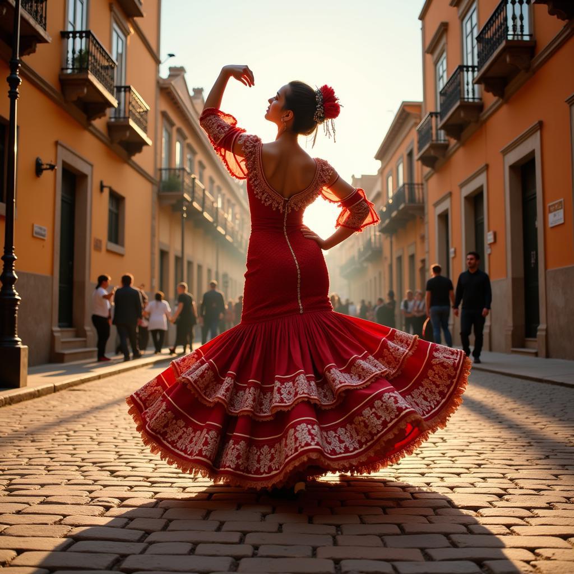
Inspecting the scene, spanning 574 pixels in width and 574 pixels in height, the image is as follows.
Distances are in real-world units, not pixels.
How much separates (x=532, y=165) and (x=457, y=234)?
4980 mm

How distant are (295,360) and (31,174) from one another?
400 inches

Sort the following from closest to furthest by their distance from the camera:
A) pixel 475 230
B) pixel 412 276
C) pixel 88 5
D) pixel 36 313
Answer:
1. pixel 36 313
2. pixel 88 5
3. pixel 475 230
4. pixel 412 276

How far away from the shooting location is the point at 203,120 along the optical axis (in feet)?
11.4

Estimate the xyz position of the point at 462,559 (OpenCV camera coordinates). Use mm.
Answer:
(593, 920, 2301)

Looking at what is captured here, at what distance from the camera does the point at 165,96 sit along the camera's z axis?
23.2m

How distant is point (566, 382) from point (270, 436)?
19.0ft

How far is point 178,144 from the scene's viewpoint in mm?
25906

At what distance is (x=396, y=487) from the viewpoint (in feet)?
11.2

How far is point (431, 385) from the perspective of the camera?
3172 millimetres

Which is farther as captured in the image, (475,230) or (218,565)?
(475,230)

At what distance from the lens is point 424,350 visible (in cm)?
325

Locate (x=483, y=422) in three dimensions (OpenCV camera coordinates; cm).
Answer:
(162, 112, 562)

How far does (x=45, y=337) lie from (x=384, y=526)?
10.7m

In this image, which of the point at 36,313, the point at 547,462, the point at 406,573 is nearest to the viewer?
the point at 406,573

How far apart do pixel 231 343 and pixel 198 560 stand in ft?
3.94

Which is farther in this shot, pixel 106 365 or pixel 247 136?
pixel 106 365

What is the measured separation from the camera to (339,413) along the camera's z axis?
2.98 m

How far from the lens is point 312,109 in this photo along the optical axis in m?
3.39

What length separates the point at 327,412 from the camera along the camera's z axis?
9.81ft

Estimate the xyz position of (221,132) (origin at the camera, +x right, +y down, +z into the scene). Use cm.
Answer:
(-33, -77, 340)

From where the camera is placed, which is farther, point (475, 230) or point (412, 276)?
point (412, 276)

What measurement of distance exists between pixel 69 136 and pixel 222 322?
46.3ft
